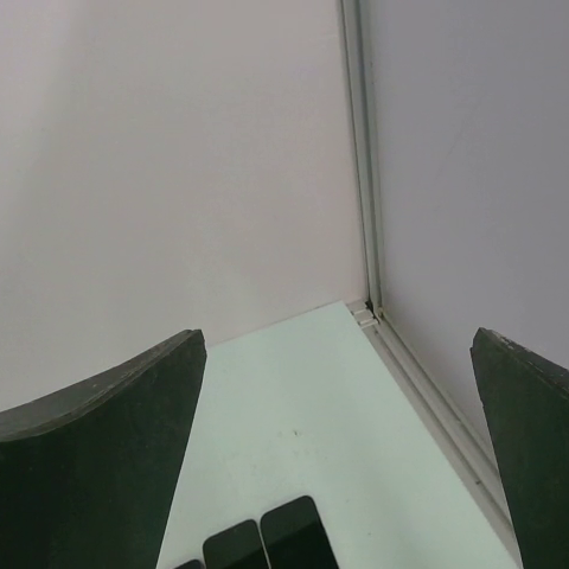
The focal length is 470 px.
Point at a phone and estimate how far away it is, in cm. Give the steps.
Pixel: (294, 536)
Edge pixels: (267, 550), (323, 531)
Size in the image = √((323 - 267)² + (550 - 531)²) = 59 px
Physical size ≈ 6.9 cm
Depth = focal length · physical size / size in the image = 470 · 6.9 / 59 = 55.0 cm
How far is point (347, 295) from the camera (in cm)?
87.8
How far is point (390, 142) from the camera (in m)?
0.636
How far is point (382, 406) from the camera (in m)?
0.690
